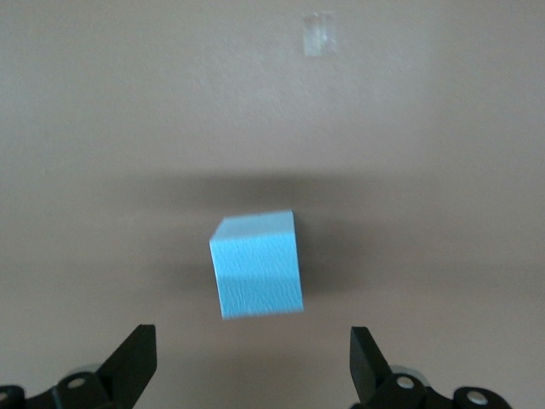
The point at 88,365 appears at a camera distance of 33 cm.
A string stretched from the point at 500,363 to the point at 440,268 would measure 12 cm.
The point at 54,336 and the point at 121,249 are 12 cm apart.
The depth of the point at 440,268 is 30 cm.
The point at 227,346 lies at a distance from the point at 88,365 of about 15 cm.
Measured from the camera, the point at 306,17 is 24 cm away.
